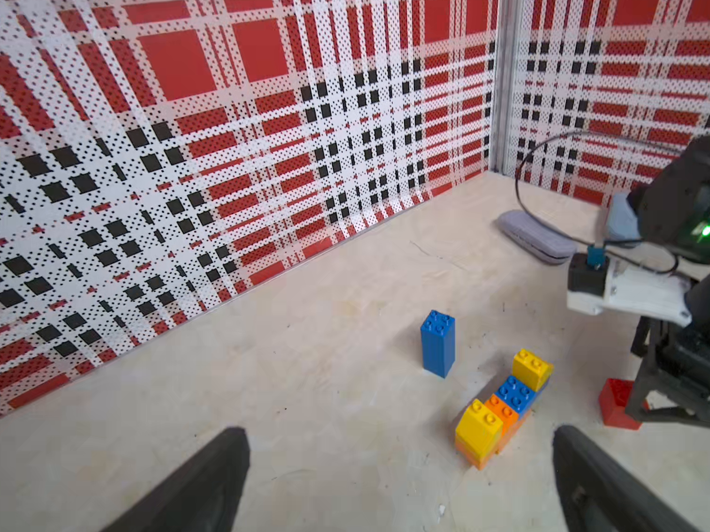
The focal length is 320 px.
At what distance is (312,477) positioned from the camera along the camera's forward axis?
348 millimetres

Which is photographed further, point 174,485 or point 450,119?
point 450,119

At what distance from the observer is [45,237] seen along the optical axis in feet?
1.552

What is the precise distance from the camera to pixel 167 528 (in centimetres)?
7.1

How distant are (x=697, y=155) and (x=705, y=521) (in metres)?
0.299

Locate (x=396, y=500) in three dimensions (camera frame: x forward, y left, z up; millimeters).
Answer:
(313, -43, -218)

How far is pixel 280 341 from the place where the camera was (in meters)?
0.507

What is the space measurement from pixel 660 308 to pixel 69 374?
777mm

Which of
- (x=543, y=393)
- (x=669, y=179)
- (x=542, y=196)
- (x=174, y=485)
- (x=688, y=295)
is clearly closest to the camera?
(x=174, y=485)

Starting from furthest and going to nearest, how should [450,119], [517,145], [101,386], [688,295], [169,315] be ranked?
[517,145], [450,119], [169,315], [101,386], [688,295]

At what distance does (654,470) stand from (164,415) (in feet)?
1.851

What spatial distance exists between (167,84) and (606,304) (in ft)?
1.909

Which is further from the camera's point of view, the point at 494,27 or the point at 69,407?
the point at 494,27

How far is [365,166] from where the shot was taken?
697 mm

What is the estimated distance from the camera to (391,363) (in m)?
0.433

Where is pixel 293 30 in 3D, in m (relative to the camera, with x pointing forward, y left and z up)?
(0.512, 0.092, 0.347)

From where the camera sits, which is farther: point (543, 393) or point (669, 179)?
point (543, 393)

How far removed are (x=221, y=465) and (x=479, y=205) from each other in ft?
2.343

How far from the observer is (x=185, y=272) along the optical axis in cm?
59.3

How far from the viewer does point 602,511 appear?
6.6cm

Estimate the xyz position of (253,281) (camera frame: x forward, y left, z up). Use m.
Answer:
(0.672, 0.199, -0.030)

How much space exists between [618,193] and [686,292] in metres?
0.457

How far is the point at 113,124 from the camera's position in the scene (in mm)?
456
